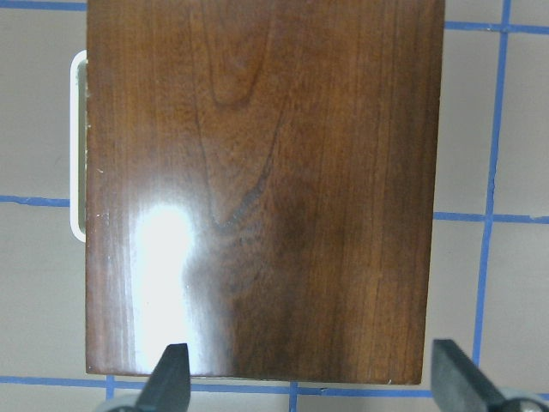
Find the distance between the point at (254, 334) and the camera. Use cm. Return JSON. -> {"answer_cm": 30.3}
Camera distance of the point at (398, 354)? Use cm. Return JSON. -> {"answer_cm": 30.7}
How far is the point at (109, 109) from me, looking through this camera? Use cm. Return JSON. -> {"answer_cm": 28.7}
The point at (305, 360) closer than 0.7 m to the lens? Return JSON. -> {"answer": true}
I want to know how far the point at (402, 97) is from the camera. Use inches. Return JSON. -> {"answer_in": 11.5}
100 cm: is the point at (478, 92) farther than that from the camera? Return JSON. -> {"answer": false}
